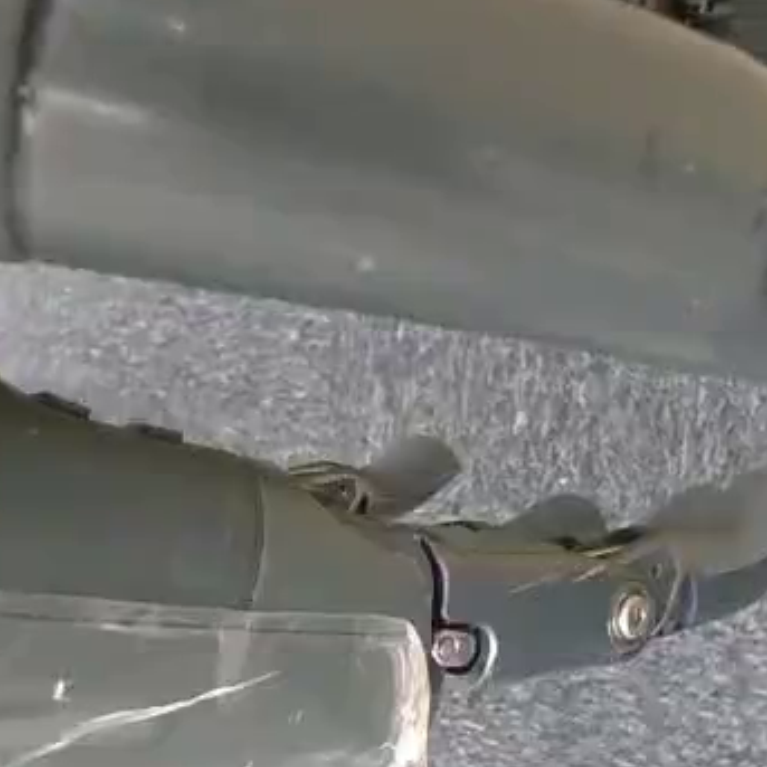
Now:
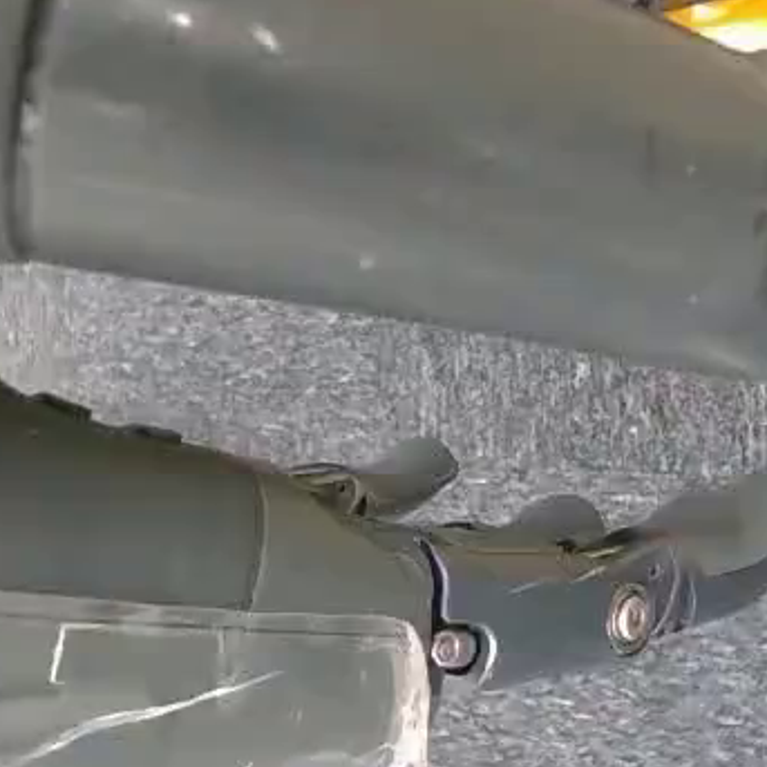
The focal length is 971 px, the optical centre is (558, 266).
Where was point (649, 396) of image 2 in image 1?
[580, 452]
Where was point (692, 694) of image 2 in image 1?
[593, 734]
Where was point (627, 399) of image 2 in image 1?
[559, 451]
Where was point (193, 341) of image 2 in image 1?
[161, 338]
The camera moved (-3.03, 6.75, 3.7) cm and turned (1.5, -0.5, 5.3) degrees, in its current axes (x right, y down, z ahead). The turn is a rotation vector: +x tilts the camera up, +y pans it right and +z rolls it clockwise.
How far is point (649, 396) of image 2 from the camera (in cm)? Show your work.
Match in image 1: (580, 452)
Lens distortion: small
With the camera's turn undone = (580, 452) rotated by (-1.5, 0.5, -5.3) degrees = (607, 475)
Disparity in y = 475 - 396 = 79 px
Pixels from centre = 475 - 266 = 209 px
Depth = (focal length · move down - pixels from centre · move ahead) / disparity = (971 · 6.75 - 209 · 3.7) / 79 = (6554.25 - 773.3) / 79 = 5780.95 / 79 = 73.2 cm
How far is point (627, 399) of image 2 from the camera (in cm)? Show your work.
Match in image 1: (559, 451)
Lens distortion: small
With the camera's turn undone = (559, 451) rotated by (-1.5, 0.5, -5.3) degrees = (586, 476)
Disparity in y = 476 - 399 = 77 px
Pixels from centre = 476 - 266 = 210 px
Depth = (focal length · move down - pixels from centre · move ahead) / disparity = (971 · 6.75 - 210 · 3.7) / 77 = (6554.25 - 777) / 77 = 5777.25 / 77 = 75.0 cm
